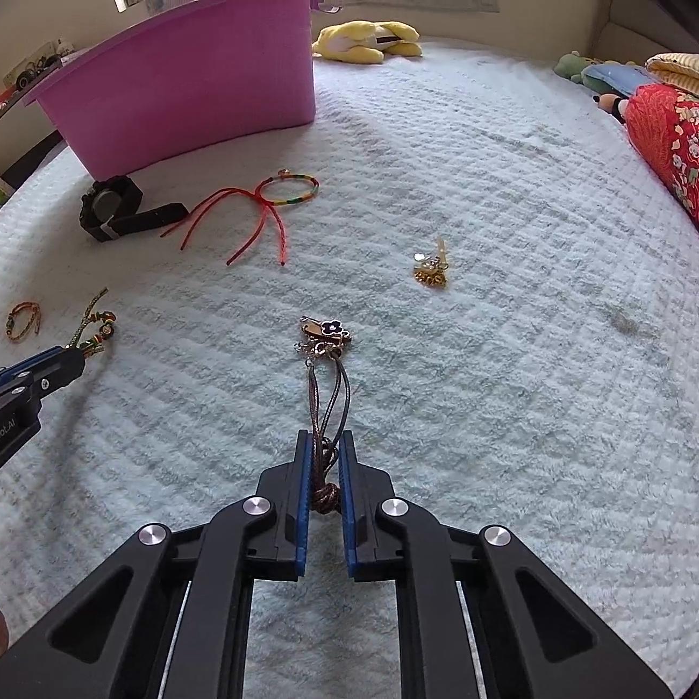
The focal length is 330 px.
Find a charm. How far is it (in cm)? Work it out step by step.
Position in the image: (325, 336)
Edges: (304, 335), (351, 340)
Size in the image = √((351 − 304)² + (340 − 335)²) = 47 px
True size ≈ 2.4 cm
Distance from the camera = focal length × true size ÷ size in the image = 330 × 2.4 ÷ 47 = 16.9 cm
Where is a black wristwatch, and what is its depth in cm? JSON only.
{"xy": [104, 197], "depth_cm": 24.4}
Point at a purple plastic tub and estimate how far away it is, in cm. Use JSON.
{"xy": [239, 88], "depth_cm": 24.6}
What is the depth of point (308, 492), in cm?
9.4
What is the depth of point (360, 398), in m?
0.150
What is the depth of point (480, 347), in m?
0.153
